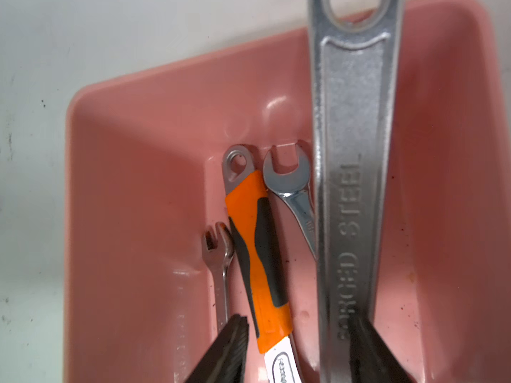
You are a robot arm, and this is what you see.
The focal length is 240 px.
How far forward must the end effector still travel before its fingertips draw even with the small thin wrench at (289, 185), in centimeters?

7.8 centimeters forward.

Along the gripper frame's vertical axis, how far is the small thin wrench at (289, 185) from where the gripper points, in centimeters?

2.1 centimeters up.

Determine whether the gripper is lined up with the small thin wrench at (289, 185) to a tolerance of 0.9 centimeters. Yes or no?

No.

